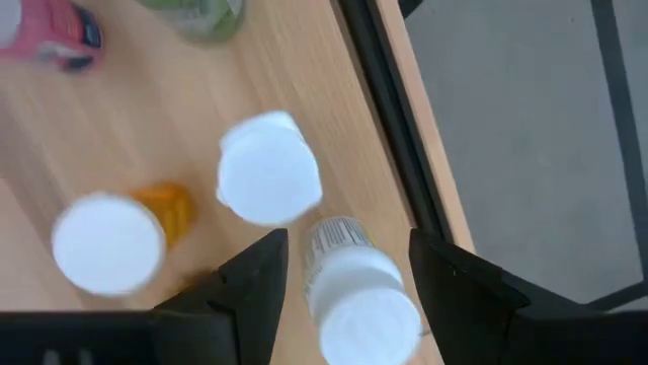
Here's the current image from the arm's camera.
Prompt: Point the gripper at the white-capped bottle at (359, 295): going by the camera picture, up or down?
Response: Down.

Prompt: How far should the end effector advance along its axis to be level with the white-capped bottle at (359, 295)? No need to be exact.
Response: 1 cm.

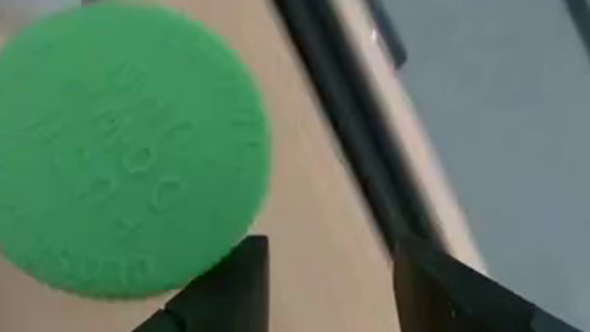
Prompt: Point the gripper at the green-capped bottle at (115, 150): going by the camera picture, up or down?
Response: Up.

